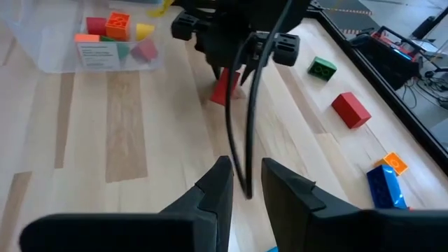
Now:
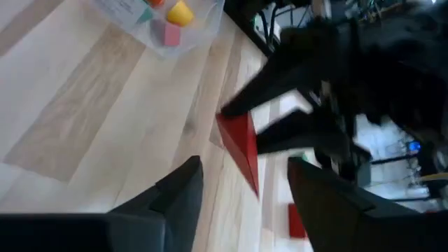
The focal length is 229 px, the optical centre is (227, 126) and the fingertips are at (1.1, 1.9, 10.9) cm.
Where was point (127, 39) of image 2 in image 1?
[123, 74]
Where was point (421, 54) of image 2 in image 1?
out of view
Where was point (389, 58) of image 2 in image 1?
out of view
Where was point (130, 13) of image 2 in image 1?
[111, 56]
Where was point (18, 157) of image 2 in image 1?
[111, 176]
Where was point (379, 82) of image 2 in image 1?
out of view
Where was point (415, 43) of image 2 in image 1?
out of view
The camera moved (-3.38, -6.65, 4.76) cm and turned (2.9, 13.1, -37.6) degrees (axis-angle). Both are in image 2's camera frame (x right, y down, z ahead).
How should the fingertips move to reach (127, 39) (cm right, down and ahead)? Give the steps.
In image 1: (123, 74)
Lens distortion: small
Without the rotation = (123, 74) rotated by (-2.9, -13.1, 37.6) degrees = (117, 5)
Shift in y = 5 - 39 = -34 px
Pixels from centre = 5 - 126 = -121 px
Depth = (focal length * move down - pixels from centre * move ahead) / shift = (229 * (-6.65) - (-121) * 4.76) / (-34) = (-1522.85 - (-575.96)) / (-34) = -946.89 / (-34) = 27.8 cm
Right of the camera: about -12.3 cm
Down from the camera: about -10.7 cm
From the fingertips = (right, down, depth) - fingertips = (-12.3, -10.7, 27.8) - (1.1, 1.9, 10.9) = (-13.4, -12.6, 16.9) cm
Would the fingertips close on that exact spot? no
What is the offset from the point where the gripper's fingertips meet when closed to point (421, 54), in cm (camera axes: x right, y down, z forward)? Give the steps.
In image 1: out of view, so can't triangulate
Depth: about 14.2 cm
Right of the camera: about 12.2 cm
Down from the camera: about -4.5 cm
From the fingertips = (right, down, depth) - fingertips = (12.2, -4.5, 14.2) - (1.1, 1.9, 10.9) = (11.1, -6.4, 3.3) cm
Would the fingertips close on that exact spot? no
